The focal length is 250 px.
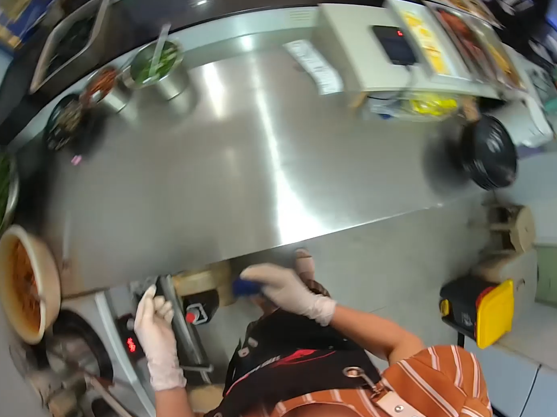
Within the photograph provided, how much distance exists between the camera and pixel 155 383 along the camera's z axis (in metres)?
0.297

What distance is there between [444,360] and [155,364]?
0.424 metres

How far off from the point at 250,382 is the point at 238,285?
0.707 feet

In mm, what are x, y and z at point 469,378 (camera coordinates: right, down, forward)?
(210, 180, 157)

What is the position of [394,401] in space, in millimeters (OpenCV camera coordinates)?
(120, 197, 175)

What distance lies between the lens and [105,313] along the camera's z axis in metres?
0.510

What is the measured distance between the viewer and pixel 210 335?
4.127ft

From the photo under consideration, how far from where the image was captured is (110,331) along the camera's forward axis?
0.506 m

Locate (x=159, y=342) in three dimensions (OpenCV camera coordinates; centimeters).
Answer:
(-20.2, 21.8, 33.0)

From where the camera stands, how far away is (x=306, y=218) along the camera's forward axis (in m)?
1.395

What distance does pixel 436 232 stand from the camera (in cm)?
128.8

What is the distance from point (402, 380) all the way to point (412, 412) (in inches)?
1.82

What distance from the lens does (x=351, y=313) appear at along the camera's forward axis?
42.6 cm

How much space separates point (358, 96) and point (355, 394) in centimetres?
58.9

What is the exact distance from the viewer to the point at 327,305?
0.423m

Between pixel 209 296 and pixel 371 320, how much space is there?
2.811 ft

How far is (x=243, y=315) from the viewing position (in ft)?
4.017
